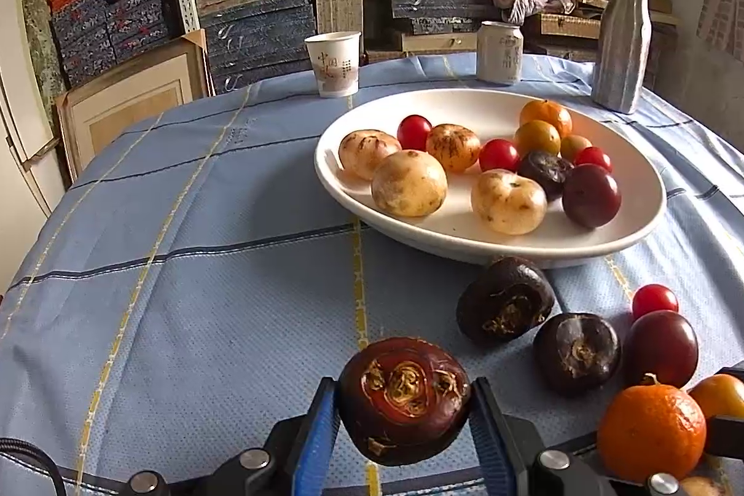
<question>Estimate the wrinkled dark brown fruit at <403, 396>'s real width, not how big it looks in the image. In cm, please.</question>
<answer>Around 4.0 cm across.</answer>
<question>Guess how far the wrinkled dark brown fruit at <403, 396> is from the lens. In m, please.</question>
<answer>That's 0.107 m.</answer>
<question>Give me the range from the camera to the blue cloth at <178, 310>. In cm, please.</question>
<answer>That's 20.1 cm.</answer>
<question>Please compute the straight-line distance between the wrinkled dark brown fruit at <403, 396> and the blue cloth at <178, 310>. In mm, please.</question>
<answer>Straight line: 166 mm.</answer>
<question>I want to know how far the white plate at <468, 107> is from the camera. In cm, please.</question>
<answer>Approximately 33.6 cm.</answer>
